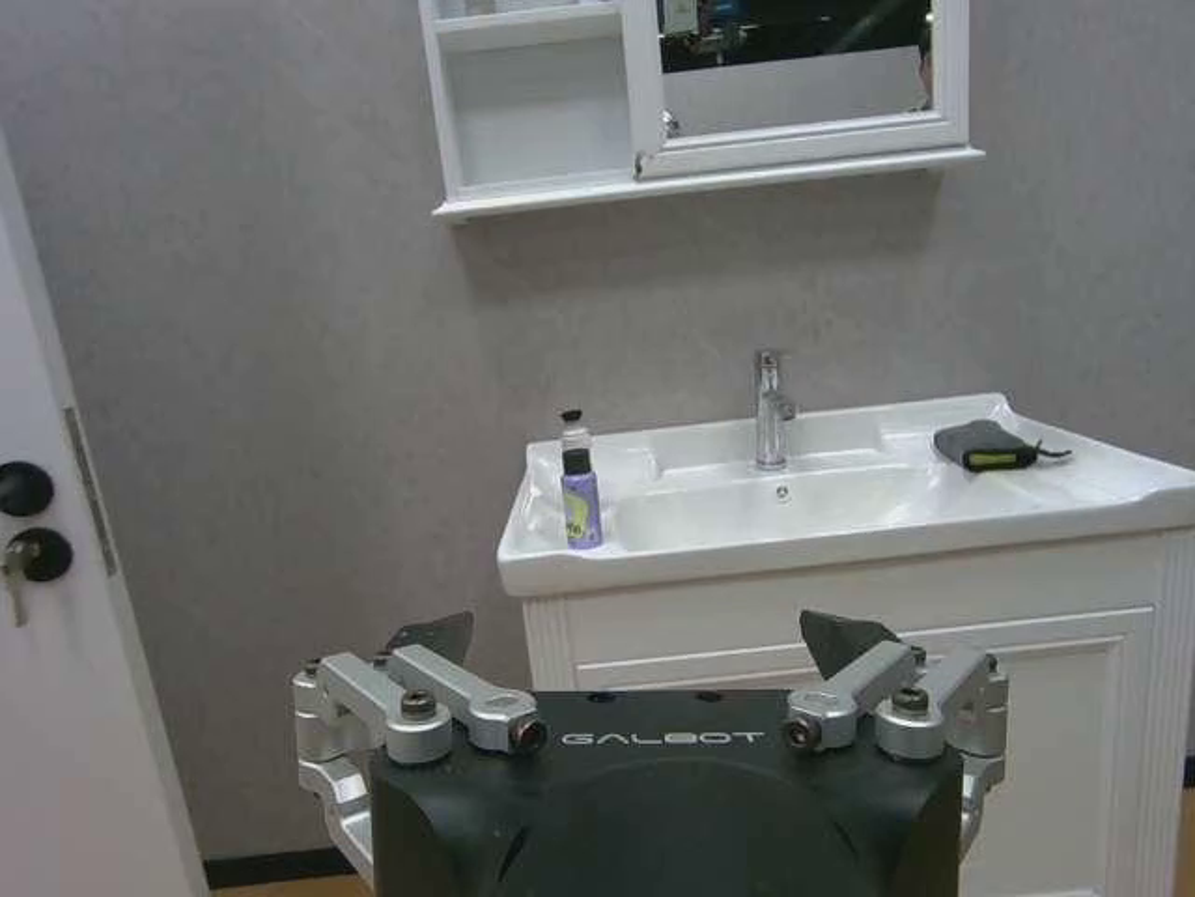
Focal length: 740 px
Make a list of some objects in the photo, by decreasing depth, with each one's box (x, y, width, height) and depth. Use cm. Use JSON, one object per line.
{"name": "silver faucet", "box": [754, 349, 43, 122], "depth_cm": 115.6}
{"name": "white sink", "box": [499, 394, 696, 202], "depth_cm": 111.7}
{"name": "white mirror cabinet", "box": [420, 0, 564, 221], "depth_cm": 110.6}
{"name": "dark gray pouch", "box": [934, 419, 138, 54], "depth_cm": 106.2}
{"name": "clear bottle", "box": [560, 409, 32, 43], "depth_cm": 98.5}
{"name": "white door", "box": [577, 607, 583, 290], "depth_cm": 90.4}
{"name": "purple bottle", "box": [560, 409, 43, 140], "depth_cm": 89.5}
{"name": "white door", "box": [0, 135, 207, 762], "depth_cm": 73.7}
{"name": "black door knob", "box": [6, 529, 67, 54], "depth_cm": 67.8}
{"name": "black door knob", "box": [0, 462, 54, 56], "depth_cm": 66.5}
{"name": "silver key", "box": [0, 540, 41, 88], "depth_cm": 66.4}

